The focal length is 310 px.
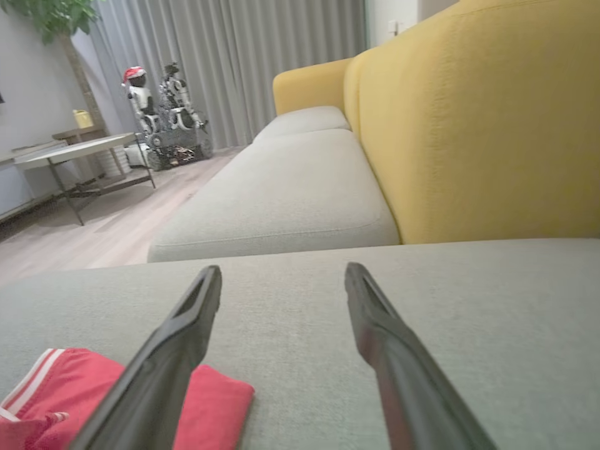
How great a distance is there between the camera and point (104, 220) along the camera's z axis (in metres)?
1.995

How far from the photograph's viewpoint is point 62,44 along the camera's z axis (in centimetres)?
288.8

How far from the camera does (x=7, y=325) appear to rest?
38.4cm

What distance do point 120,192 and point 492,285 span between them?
292.8 centimetres

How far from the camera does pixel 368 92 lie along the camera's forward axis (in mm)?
1110

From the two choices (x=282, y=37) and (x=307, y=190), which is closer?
(x=307, y=190)

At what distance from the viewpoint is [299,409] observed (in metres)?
0.224

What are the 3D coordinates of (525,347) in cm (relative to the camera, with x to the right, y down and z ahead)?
(18.8, 10.2, 25.5)

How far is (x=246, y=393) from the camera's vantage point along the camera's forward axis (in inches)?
8.91

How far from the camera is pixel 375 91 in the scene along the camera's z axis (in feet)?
3.036

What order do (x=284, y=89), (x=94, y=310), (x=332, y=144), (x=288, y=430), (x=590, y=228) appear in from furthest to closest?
(x=284, y=89)
(x=332, y=144)
(x=590, y=228)
(x=94, y=310)
(x=288, y=430)

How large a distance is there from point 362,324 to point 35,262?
206.4 cm

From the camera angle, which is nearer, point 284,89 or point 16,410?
point 16,410

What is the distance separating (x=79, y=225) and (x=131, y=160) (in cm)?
182.2

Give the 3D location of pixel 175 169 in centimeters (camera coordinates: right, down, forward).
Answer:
(-129.6, -57.7, 317.7)

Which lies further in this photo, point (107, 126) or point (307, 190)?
point (107, 126)

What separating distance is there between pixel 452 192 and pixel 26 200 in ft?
9.274

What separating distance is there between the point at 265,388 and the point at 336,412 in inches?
2.38

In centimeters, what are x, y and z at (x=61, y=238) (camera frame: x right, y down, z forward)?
(-149.2, 8.0, 180.6)

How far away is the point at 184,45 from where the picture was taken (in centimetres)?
350.1

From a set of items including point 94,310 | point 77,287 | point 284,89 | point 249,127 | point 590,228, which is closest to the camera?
point 94,310

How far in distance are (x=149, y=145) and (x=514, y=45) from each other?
3464 millimetres

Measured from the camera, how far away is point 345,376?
24.5 centimetres
